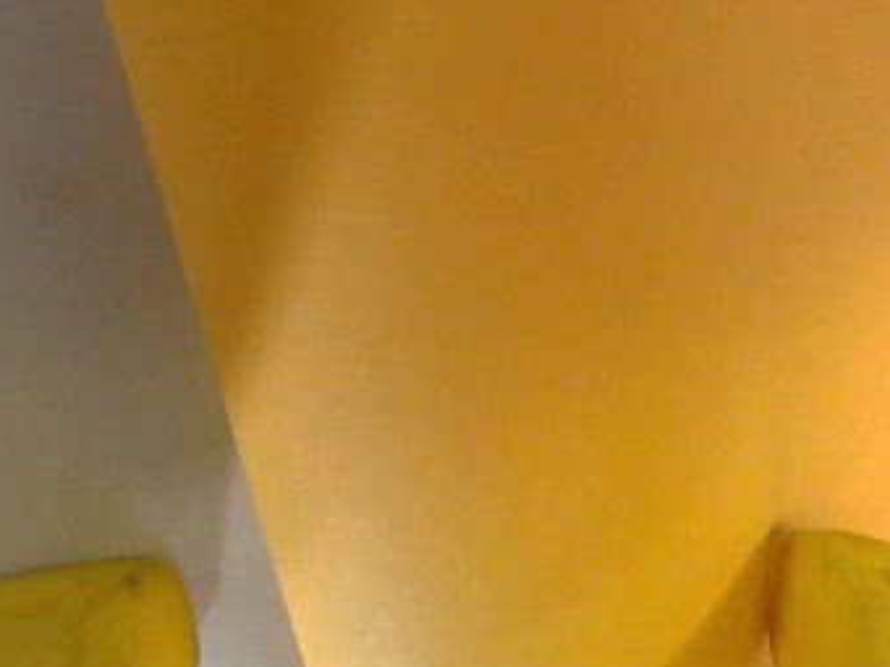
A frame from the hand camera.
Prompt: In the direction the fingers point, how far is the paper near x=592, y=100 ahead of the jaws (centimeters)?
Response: Along the gripper's pointing direction, the paper near x=592, y=100 lies ahead of the fingertips by 1.1 cm.

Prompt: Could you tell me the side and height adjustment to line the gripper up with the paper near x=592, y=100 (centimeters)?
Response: The lateral and vertical move bringing the gripper in line with the paper near x=592, y=100 is 1.1 cm right and 4.3 cm up.

